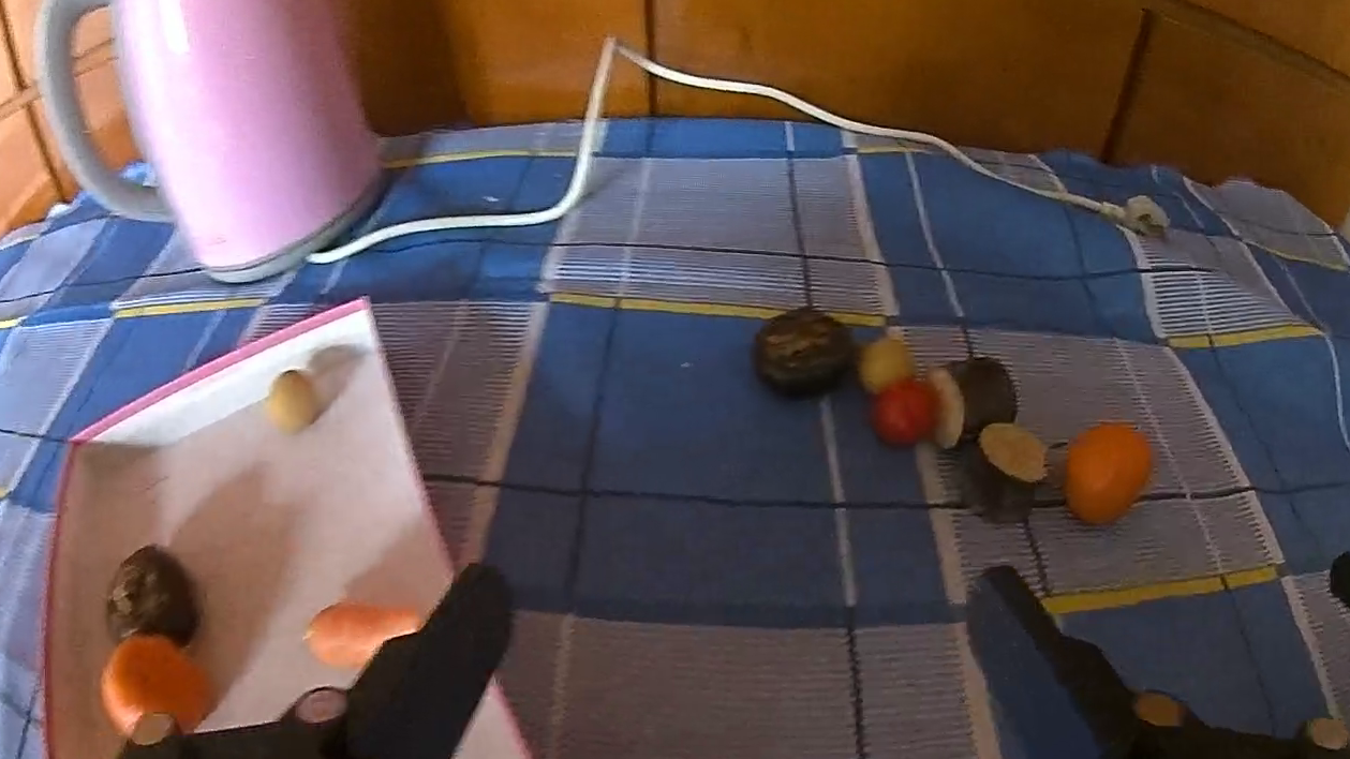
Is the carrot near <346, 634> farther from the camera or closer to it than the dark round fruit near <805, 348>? closer
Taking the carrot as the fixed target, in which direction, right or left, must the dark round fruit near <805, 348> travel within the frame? left
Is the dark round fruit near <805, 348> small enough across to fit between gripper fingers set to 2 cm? No
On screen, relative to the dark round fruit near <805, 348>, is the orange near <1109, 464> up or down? down
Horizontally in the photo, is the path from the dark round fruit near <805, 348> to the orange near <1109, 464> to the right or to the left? right
